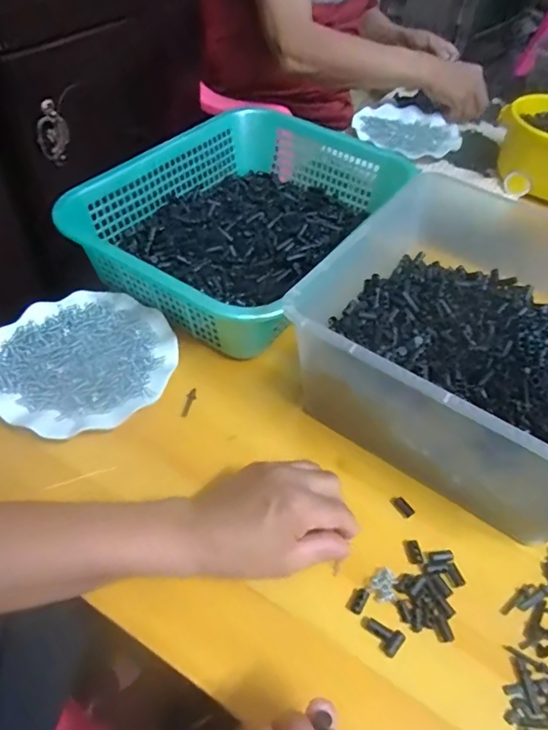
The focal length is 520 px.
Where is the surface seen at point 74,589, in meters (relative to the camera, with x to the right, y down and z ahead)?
(-0.139, 0.157, 0.362)

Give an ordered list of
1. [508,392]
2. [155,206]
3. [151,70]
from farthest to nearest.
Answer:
[151,70]
[155,206]
[508,392]

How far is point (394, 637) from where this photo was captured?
38.8cm

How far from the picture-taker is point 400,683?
0.37 meters

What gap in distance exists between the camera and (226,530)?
374 mm

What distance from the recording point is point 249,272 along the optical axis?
607 mm

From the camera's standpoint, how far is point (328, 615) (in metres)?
0.40

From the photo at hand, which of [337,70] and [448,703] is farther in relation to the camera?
[337,70]

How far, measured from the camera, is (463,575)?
425 millimetres

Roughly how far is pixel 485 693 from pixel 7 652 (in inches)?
14.67

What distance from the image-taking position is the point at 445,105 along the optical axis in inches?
38.53

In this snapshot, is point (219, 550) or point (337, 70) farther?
point (337, 70)

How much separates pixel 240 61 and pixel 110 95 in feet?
1.20

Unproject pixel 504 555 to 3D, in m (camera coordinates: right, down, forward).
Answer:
(0.196, 0.162, 0.440)

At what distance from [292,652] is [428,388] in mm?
219

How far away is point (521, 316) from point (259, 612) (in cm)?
39.2

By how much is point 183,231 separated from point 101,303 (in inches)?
5.06

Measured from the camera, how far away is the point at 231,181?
2.451ft

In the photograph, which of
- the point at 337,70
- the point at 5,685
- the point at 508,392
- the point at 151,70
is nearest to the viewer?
the point at 5,685

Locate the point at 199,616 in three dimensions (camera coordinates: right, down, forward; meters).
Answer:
(-0.057, 0.191, 0.394)

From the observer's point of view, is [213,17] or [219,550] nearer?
[219,550]

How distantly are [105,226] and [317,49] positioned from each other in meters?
0.59

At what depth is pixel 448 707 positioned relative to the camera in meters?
0.36
